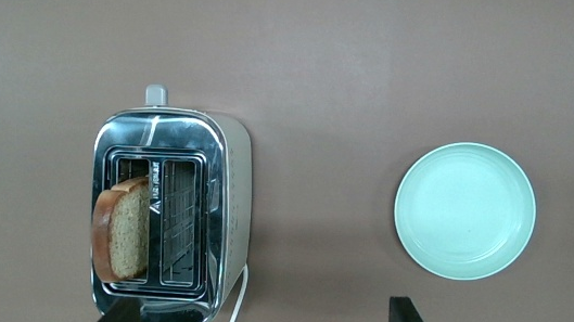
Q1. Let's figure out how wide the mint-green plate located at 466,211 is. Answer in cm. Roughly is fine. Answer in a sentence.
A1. Width-wise, the mint-green plate located at 466,211 comes in at 20 cm.

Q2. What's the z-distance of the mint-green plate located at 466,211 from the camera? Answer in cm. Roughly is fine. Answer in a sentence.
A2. The camera is separated from the mint-green plate located at 466,211 by 61 cm.

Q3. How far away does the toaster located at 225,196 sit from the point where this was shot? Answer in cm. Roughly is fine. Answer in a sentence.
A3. The range from the camera to the toaster located at 225,196 is 46 cm.

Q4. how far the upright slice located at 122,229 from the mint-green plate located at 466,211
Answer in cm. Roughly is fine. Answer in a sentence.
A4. The distance separating the upright slice located at 122,229 and the mint-green plate located at 466,211 is roughly 47 cm.

